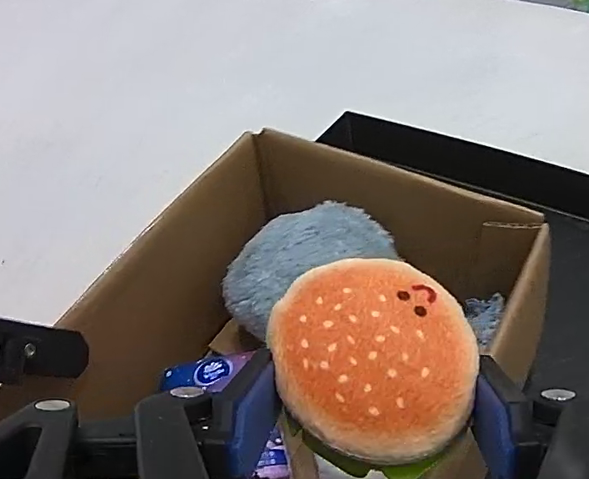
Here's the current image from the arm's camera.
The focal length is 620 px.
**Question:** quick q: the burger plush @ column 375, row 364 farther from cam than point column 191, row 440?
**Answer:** Yes.

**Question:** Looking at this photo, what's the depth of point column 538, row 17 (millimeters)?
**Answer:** 571 millimeters.

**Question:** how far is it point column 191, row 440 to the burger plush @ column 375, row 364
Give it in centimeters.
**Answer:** 4.4 centimeters.

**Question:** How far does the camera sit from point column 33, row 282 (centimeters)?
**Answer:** 38.9 centimeters.

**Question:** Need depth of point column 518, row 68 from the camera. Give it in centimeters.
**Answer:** 51.1 centimeters.

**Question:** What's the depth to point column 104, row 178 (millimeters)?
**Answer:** 457 millimeters.

